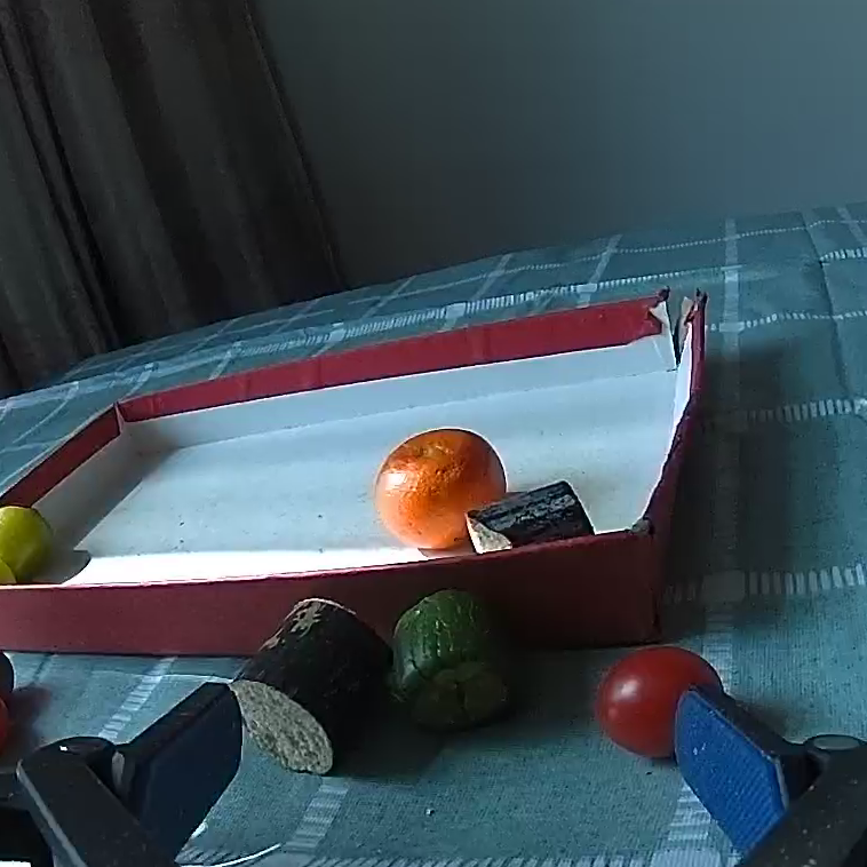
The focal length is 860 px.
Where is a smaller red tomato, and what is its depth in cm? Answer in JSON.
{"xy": [637, 698], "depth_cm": 17.6}
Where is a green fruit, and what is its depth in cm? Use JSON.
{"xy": [21, 538], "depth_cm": 35.4}
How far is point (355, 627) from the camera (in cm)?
21.7
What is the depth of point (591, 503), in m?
0.293
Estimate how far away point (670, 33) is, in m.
1.015
